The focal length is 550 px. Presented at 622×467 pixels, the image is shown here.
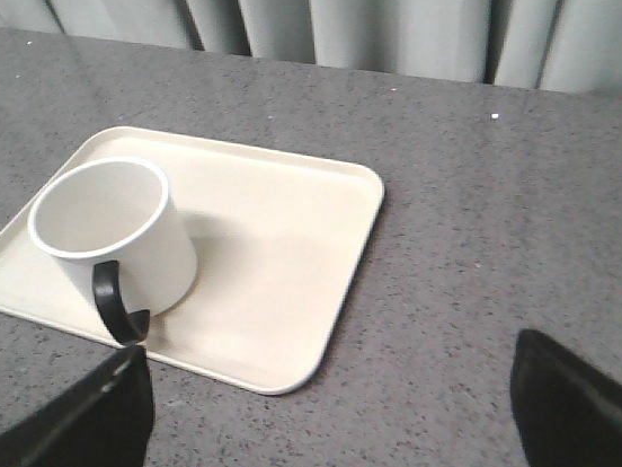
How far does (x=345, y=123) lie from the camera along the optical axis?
548mm

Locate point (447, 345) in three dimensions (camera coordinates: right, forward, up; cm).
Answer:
(9.3, 37.5, -7.6)

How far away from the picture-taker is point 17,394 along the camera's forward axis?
1.290 feet

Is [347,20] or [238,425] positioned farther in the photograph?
[347,20]

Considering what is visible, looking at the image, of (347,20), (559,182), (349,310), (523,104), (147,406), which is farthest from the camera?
(347,20)

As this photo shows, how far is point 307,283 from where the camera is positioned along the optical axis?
1.384 ft

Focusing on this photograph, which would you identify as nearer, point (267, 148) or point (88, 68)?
point (267, 148)

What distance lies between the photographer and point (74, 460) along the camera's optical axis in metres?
0.086

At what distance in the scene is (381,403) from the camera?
1.162 feet

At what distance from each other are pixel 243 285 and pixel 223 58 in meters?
0.338

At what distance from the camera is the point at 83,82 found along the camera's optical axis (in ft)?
2.144

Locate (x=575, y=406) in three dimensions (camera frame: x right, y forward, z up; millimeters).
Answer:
(43, 89, -28)

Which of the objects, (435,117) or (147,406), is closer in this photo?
(147,406)

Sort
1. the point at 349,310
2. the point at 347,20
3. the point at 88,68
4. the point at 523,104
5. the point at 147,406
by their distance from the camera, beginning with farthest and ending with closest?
1. the point at 88,68
2. the point at 347,20
3. the point at 523,104
4. the point at 349,310
5. the point at 147,406

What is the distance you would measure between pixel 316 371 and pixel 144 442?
10.62 inches

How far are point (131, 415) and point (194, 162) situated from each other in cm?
44.4

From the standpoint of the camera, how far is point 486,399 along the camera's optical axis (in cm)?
34.7

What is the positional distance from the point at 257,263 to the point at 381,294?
0.335 feet

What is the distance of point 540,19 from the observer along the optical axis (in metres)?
0.501

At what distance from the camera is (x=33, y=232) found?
0.359m

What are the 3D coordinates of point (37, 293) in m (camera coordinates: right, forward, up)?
(-0.215, 0.447, -0.047)

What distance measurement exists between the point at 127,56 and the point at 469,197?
17.91 inches

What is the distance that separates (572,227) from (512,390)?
352 mm
